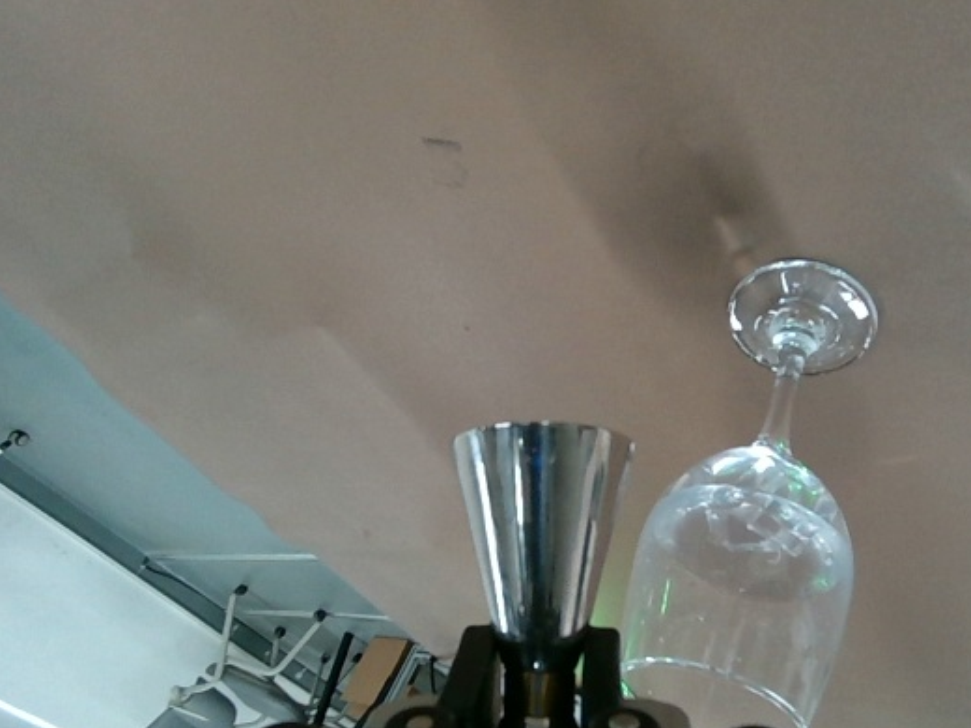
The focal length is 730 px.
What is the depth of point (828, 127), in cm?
27.6
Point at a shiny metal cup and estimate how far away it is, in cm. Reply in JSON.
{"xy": [538, 480], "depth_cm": 14.2}
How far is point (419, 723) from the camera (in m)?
0.118
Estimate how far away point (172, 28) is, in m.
0.343
